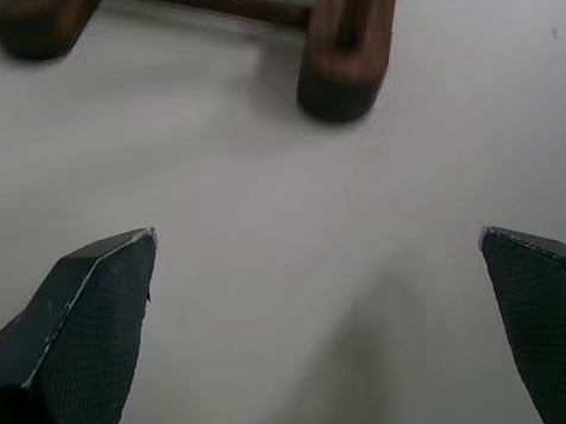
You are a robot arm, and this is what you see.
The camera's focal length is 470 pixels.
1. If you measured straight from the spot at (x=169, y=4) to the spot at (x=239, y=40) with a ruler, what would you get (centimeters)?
2.7 cm
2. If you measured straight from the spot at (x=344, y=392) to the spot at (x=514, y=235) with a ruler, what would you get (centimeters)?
5.3 cm
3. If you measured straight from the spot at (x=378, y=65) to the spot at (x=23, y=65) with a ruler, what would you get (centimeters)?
11.6 cm
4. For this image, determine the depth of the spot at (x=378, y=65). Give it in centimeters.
13.7 cm
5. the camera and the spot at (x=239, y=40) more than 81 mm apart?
Yep
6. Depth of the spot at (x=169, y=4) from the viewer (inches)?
6.3 in
